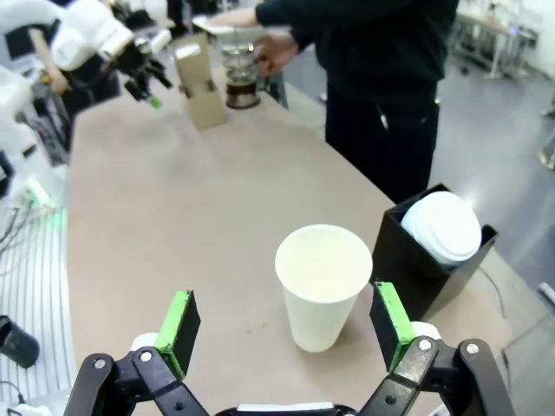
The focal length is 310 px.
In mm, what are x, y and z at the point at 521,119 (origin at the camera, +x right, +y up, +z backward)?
(2714, 1064, -2640)

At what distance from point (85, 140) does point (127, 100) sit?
0.788 feet

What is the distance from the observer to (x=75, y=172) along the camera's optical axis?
0.69 metres

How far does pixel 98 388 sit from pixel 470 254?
0.36 meters

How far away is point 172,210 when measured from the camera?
574mm

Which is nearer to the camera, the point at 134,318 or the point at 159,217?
the point at 134,318

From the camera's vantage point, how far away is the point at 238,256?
494mm

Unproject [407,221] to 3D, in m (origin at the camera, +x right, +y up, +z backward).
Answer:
(0.152, -0.008, -0.350)

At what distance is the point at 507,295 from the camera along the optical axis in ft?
4.40

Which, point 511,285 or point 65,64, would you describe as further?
point 511,285

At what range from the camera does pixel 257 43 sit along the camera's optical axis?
0.75 meters

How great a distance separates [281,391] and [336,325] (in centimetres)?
12.2

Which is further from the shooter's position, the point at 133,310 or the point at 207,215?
the point at 207,215

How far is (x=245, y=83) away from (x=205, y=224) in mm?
454

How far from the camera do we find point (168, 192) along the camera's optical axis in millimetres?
608

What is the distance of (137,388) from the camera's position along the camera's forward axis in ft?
0.28

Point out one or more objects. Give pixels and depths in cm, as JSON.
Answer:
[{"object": "cup", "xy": [323, 287], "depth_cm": 34.8}]

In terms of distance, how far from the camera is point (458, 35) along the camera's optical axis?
158.99 inches
